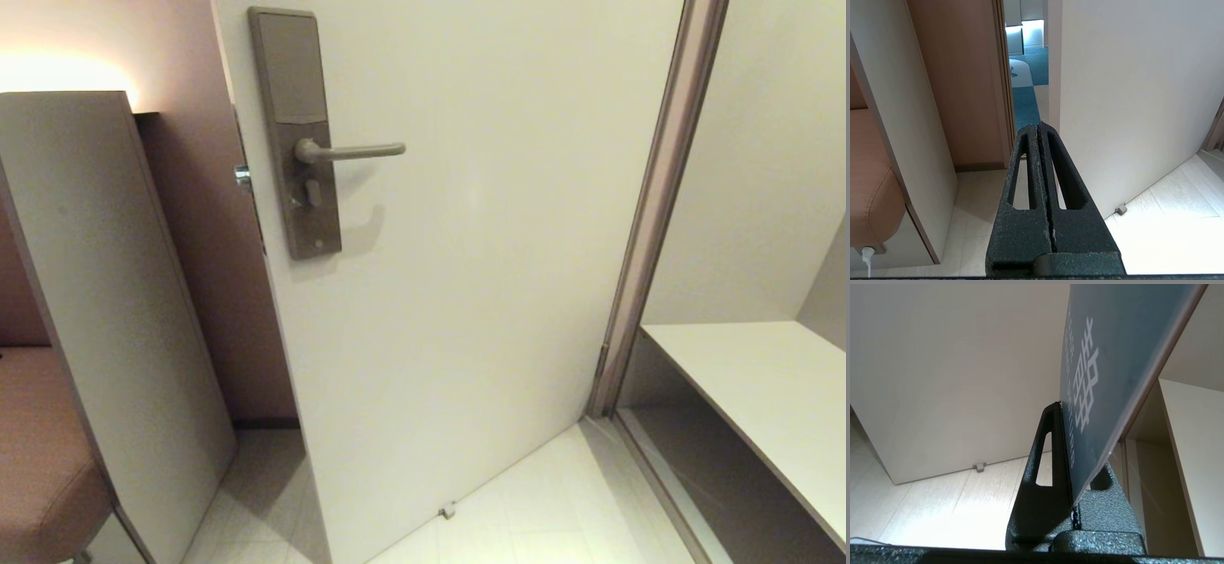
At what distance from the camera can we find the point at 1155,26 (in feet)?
2.117

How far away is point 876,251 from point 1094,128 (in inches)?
31.23

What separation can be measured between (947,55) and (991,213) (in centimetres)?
65.7

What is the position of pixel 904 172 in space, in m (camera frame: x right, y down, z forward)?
(-0.369, 0.090, 0.670)

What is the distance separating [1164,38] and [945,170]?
884 millimetres

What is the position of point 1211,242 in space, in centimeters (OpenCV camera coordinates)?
(60.0, 35.8, 93.4)

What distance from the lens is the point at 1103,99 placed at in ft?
2.148

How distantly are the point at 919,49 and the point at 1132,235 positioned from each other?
1.021 meters

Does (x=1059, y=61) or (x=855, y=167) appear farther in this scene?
(x=855, y=167)

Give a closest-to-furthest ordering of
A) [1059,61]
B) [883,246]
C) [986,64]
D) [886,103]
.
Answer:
[1059,61] → [886,103] → [883,246] → [986,64]

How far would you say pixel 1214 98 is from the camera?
108.7 cm

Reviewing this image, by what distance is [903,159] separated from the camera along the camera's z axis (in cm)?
67.2

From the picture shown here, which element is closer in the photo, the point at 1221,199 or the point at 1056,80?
the point at 1056,80

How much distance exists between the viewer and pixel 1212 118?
1193 millimetres

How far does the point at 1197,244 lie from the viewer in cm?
92.7

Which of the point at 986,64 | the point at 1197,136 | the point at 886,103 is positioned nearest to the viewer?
the point at 886,103

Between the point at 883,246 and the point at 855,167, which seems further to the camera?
the point at 883,246

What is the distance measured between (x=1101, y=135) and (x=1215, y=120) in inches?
31.25

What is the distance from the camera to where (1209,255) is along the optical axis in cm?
89.4

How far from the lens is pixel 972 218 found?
3.387ft

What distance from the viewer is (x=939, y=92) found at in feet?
3.351

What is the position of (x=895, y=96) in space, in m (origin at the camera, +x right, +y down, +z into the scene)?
(-0.388, -0.118, 0.662)

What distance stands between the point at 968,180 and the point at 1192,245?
0.936 metres
